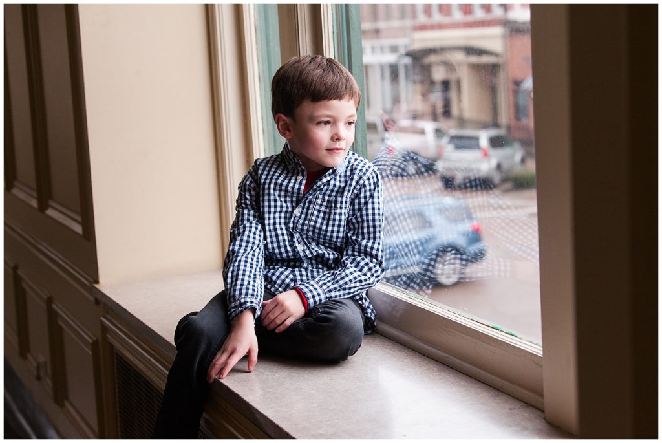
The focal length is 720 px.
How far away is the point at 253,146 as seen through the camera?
2.02m

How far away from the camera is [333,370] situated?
51.5 inches

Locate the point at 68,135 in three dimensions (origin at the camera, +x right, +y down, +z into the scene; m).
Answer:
(-0.79, -0.26, 2.18)

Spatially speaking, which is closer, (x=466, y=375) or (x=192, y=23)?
(x=466, y=375)

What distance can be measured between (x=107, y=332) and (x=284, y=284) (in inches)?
33.2

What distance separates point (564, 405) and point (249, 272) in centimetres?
60

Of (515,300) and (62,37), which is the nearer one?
(515,300)

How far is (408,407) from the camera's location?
45.1 inches

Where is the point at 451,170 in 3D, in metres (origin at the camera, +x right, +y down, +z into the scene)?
(0.22, -0.09, 1.30)

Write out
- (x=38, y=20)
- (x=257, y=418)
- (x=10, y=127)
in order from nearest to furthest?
(x=257, y=418) < (x=38, y=20) < (x=10, y=127)

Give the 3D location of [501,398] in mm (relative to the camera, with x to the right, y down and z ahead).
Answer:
(276, 284, 1168)

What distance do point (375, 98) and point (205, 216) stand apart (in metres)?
0.83

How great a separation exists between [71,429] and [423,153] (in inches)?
71.7

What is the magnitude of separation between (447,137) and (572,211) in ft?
1.40

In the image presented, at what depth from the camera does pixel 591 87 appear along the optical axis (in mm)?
853

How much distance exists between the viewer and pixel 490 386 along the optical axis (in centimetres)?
122

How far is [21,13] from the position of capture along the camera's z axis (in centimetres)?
263

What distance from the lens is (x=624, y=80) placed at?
0.81 meters

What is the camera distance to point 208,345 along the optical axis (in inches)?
51.4

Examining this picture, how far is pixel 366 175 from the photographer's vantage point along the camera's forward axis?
1.37 meters

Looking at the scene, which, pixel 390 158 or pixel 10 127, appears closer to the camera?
pixel 390 158

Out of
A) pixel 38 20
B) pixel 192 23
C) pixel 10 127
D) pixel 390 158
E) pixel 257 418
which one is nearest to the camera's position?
pixel 257 418

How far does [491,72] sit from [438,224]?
33 centimetres
